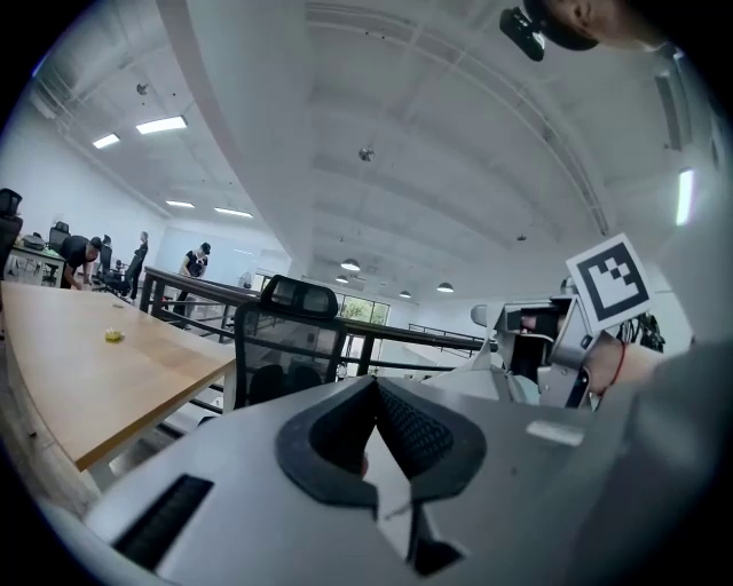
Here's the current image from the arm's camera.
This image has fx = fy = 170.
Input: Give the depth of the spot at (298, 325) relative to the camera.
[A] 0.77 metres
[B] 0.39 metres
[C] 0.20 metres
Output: [A] 0.77 metres
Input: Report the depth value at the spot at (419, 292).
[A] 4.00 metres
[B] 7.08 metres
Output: [B] 7.08 metres
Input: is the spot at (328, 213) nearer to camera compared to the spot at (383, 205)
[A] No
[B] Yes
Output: [A] No
